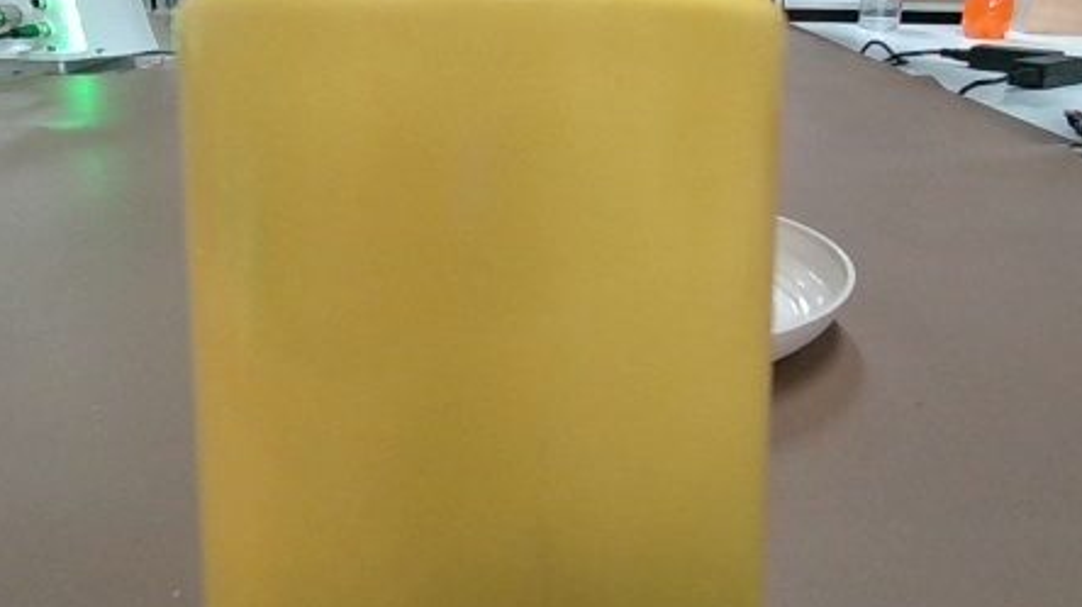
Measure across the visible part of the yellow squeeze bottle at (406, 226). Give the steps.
Actual size ≈ 5.4 cm
Endpoints: (188, 226), (773, 226)
Size in pixels = 773 - 188 = 585 px
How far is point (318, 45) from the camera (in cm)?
7.4
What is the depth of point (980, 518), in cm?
27.0
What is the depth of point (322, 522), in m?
0.080
